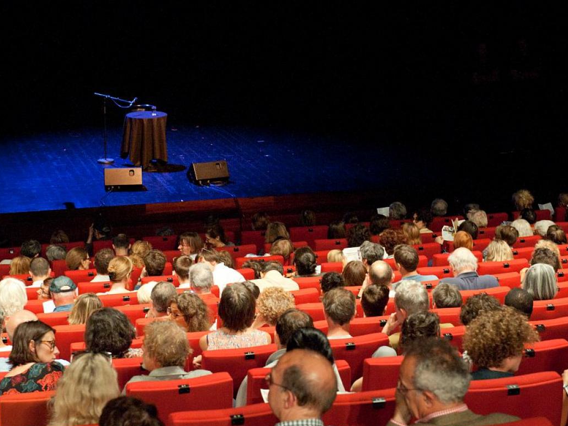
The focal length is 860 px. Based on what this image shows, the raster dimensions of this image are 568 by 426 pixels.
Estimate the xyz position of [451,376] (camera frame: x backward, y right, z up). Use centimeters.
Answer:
(-333, 65, -63)

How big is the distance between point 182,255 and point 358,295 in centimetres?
230

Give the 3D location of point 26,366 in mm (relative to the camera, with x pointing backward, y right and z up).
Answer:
(-4580, -1377, -818)

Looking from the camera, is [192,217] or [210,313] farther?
[192,217]

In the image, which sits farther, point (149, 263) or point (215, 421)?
point (149, 263)

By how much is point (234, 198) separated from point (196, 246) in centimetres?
431

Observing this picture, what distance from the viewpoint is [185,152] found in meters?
16.6

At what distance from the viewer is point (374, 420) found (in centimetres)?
388

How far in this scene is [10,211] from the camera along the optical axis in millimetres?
12772

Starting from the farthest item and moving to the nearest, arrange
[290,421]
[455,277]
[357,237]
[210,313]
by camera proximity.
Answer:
[357,237], [455,277], [210,313], [290,421]

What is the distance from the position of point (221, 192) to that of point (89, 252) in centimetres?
350

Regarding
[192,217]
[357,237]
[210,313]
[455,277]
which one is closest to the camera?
[210,313]

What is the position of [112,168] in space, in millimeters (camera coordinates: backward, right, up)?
(-14198, -2845, 738)

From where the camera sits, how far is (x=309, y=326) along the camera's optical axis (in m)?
4.67

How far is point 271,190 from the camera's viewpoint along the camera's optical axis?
14080mm

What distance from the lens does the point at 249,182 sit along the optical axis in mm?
14504

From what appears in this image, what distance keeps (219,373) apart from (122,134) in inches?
534

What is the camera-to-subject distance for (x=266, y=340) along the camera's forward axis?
530 cm

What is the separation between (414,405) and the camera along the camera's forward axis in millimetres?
3382

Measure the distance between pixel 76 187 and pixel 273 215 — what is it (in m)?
3.33

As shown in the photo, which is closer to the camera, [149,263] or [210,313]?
[210,313]

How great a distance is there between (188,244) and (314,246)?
6.75 feet

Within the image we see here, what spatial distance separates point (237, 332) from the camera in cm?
534
